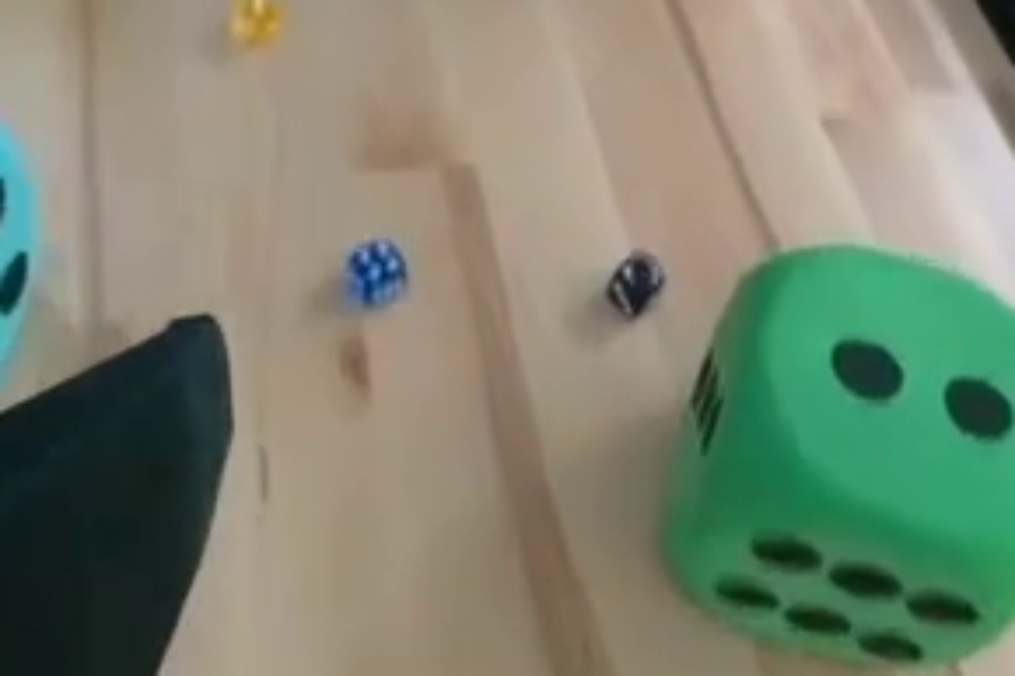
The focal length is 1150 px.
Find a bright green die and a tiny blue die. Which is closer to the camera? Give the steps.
Bright green die: pixel (873, 460), depth ≈ 24.8 cm
Tiny blue die: pixel (376, 260), depth ≈ 33.3 cm
Comparison: 24.8 < 33.3
Closer: bright green die
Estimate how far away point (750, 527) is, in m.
0.255
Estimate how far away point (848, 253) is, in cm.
28.4
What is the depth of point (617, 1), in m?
0.438
